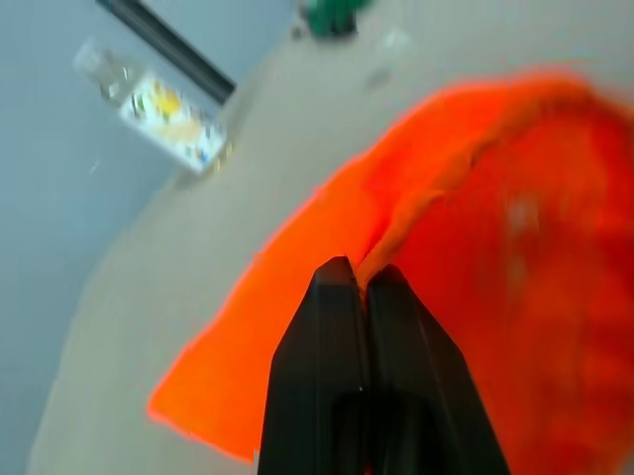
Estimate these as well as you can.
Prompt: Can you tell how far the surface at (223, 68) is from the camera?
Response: 30.4 inches

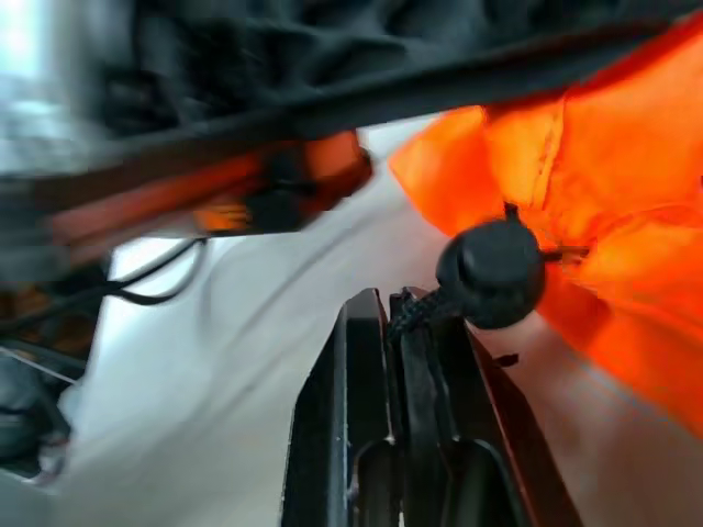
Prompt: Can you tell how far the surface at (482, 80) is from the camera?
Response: 2.4 inches

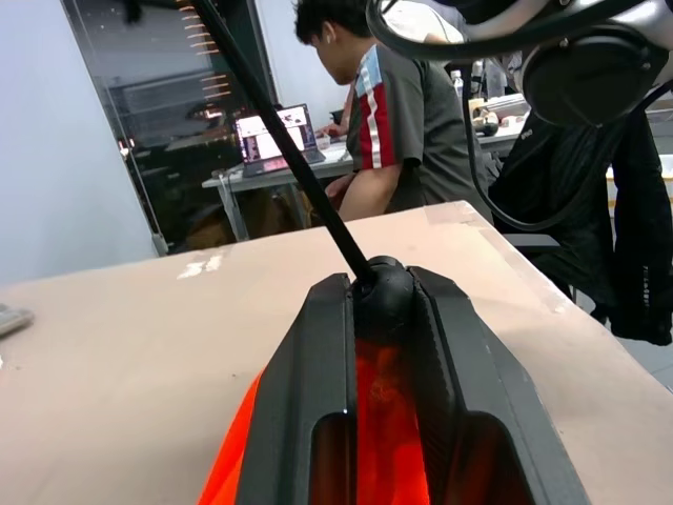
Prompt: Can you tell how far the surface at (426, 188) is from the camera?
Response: 36.5 inches

